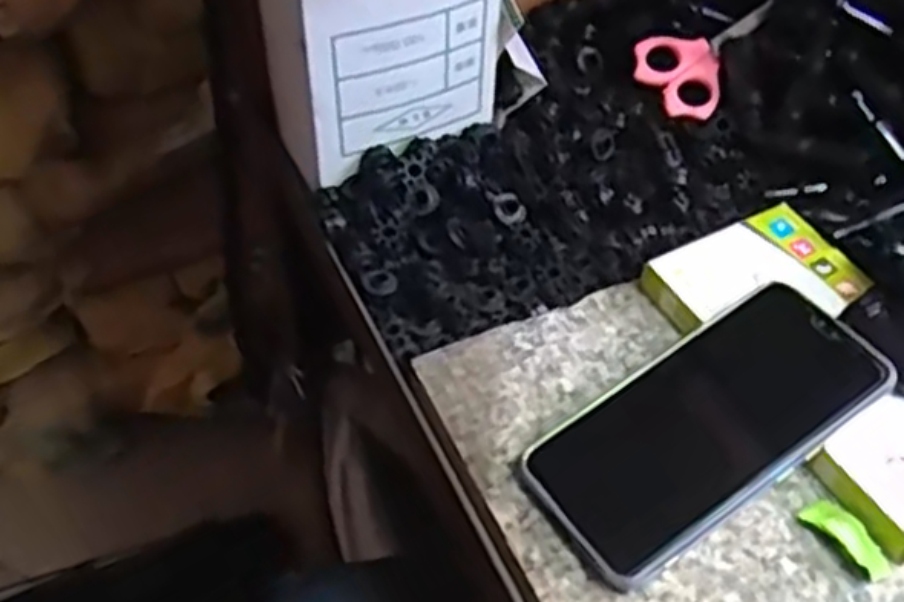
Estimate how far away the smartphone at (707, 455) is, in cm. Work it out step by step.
Edge pixels: (566, 534), (843, 322)
True size across the view ≈ 15.0 cm
Apparent size = sqrt((843 - 566)^2 + (534 - 322)^2) = 349 px
Focal length ≈ 980 px
Distance = focal length * true size / apparent size = 980 * 15.0 / 349 = 42.1 cm
